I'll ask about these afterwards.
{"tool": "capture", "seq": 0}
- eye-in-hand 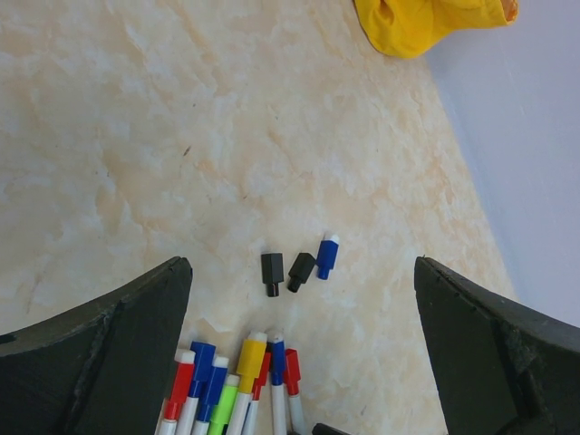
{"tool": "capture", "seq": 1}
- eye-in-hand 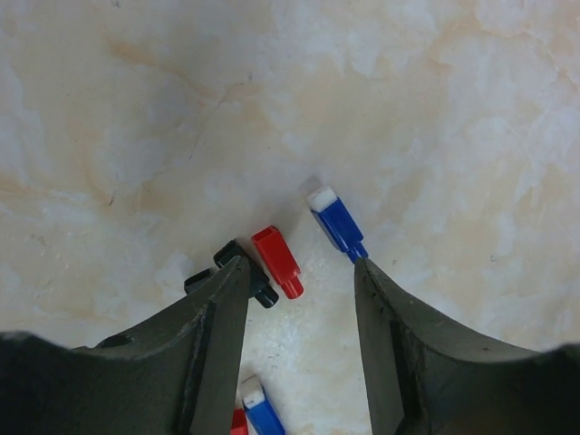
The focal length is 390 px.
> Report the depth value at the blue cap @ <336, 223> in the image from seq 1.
About 179 mm.
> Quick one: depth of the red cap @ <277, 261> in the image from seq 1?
About 175 mm.
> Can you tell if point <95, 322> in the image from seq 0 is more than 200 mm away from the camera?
No.
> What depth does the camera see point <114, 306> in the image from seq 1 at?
About 171 mm.
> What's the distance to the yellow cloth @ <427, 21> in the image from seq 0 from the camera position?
About 426 mm.
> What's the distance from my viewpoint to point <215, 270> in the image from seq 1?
About 179 mm.
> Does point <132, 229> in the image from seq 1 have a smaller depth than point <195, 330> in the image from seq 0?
Yes.
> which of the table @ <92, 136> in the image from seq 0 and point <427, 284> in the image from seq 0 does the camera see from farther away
The table @ <92, 136> in the image from seq 0.
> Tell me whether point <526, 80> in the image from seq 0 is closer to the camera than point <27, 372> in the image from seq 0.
No.
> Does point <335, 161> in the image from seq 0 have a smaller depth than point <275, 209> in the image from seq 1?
No.
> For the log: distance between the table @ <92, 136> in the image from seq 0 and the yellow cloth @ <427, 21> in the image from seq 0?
About 372 mm.
